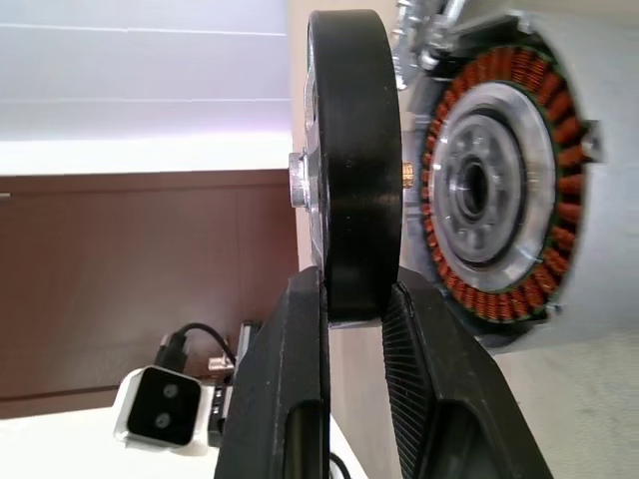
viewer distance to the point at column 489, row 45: 11.1 cm
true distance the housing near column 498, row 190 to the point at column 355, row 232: 5.5 cm
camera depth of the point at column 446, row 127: 13.3 cm
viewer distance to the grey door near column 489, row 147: can't see any grey door
